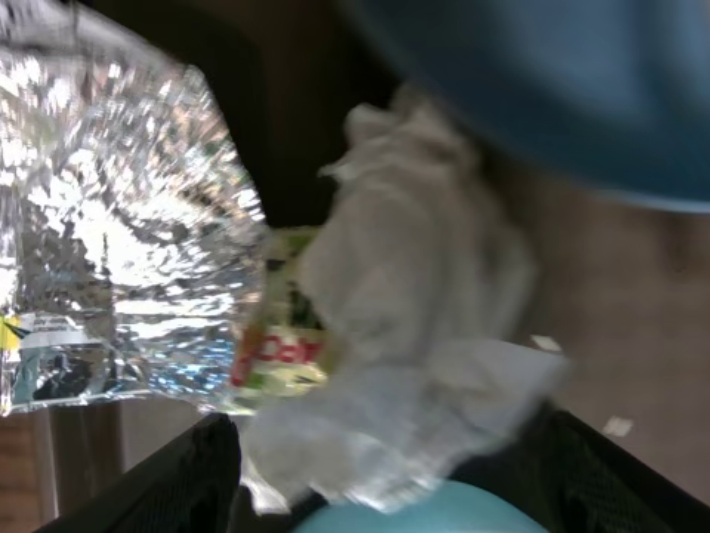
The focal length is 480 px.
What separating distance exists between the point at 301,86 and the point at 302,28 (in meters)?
0.015

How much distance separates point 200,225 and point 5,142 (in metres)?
0.041

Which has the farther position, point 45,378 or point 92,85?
point 45,378

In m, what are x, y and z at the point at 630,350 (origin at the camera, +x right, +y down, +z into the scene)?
(0.090, 0.027, 0.150)

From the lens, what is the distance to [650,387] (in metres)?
0.152

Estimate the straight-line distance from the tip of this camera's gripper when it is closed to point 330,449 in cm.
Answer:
1.0

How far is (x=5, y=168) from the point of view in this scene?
104mm

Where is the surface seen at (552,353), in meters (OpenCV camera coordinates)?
(0.063, 0.027, 0.148)

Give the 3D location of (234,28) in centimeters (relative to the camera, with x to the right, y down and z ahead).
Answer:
(-3.2, -6.4, 13.1)

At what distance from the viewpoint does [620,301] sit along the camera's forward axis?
0.148 meters

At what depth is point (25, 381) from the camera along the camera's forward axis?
0.117 m

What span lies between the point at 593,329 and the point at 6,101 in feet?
0.529

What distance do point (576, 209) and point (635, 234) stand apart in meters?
0.022

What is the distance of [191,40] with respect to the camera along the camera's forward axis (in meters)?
0.130

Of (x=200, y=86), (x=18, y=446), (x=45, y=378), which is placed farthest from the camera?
(x=18, y=446)

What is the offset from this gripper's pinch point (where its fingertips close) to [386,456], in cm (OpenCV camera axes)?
(0.2, 0.5, 0.4)

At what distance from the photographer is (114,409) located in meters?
0.138

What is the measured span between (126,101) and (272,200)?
0.047 meters

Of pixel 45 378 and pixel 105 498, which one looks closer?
pixel 105 498

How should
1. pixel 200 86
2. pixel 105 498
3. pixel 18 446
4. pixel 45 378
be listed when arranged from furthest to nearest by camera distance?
pixel 18 446 > pixel 45 378 > pixel 200 86 > pixel 105 498

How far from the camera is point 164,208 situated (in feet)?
0.365

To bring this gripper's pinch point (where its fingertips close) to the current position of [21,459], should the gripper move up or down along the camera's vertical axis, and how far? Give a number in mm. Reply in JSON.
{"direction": "down", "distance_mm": 21}

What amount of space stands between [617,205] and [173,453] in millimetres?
139

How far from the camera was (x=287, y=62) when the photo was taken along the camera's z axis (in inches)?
5.23

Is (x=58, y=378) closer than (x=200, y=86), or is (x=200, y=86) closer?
(x=200, y=86)

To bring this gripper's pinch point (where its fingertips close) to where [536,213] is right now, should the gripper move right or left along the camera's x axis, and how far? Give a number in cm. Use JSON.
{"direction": "right", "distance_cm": 5.0}

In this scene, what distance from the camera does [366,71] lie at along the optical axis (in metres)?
0.135
